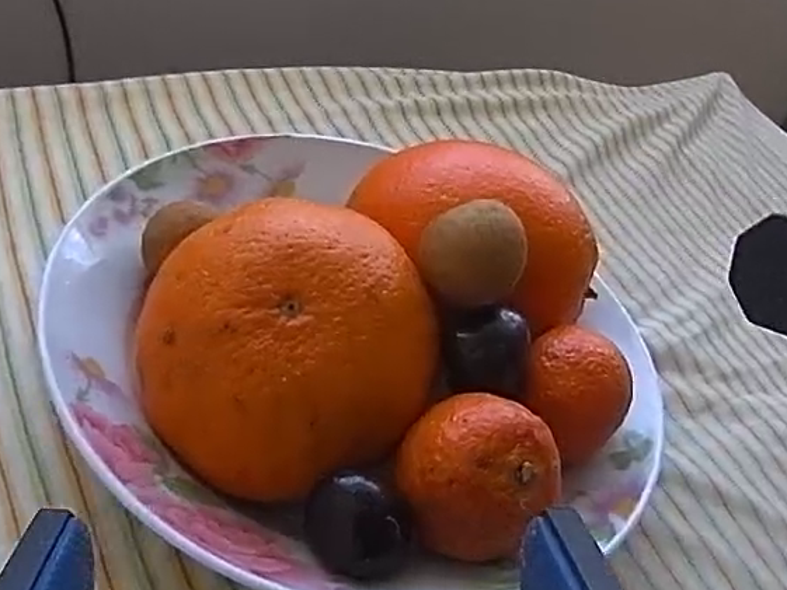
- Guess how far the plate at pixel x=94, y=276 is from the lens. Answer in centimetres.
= 23.6
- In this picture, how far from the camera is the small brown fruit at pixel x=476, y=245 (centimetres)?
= 20.5
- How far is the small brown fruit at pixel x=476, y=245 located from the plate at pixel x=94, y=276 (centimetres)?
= 10.5
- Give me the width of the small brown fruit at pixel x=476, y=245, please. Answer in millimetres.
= 28
